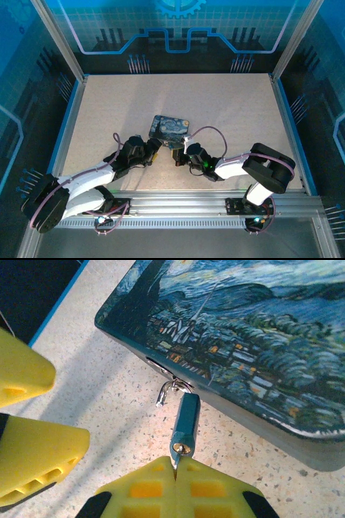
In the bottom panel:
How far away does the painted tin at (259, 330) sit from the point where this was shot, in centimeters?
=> Its depth is about 7.6 centimeters.
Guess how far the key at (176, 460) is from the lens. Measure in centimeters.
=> Its depth is about 8.7 centimeters.
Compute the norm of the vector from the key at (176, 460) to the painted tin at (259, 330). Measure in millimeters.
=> Around 60 millimeters, point to point.
